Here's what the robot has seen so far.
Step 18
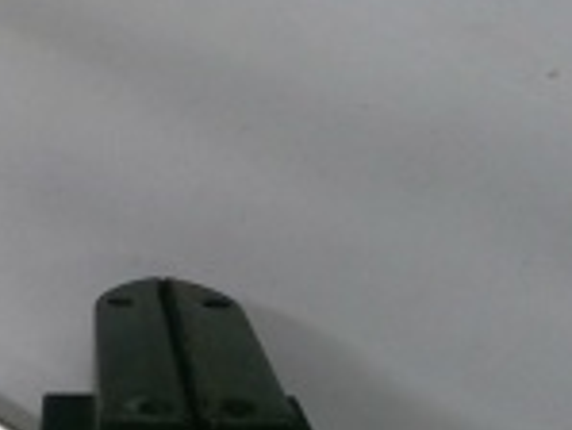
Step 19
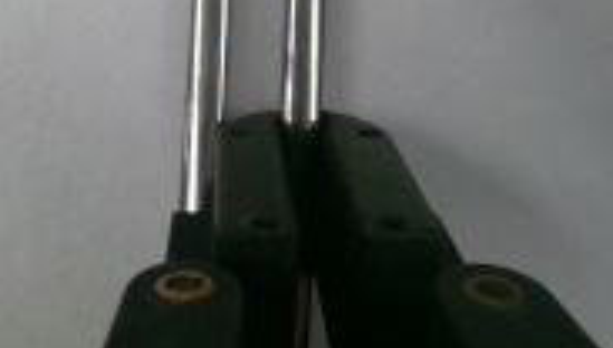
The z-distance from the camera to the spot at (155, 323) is 6.5 cm.
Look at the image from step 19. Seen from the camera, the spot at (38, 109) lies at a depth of 10.3 cm.
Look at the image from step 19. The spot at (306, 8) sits 10.0 cm from the camera.
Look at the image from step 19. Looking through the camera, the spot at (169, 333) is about 6.4 cm away.
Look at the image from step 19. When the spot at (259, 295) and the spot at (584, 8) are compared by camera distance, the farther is the spot at (584, 8).
